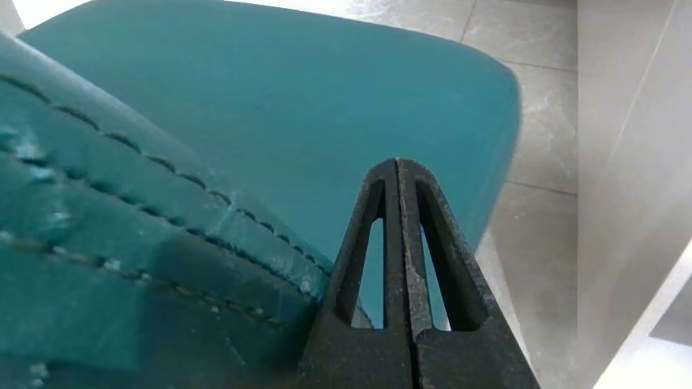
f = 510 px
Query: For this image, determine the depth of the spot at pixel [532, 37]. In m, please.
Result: 1.643
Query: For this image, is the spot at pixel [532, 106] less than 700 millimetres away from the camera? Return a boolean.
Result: false
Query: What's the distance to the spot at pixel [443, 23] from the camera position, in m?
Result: 1.711
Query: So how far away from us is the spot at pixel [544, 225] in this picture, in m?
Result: 1.045
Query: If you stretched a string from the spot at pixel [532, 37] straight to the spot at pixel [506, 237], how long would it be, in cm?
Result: 90.7
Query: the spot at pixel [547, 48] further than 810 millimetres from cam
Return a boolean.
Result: true
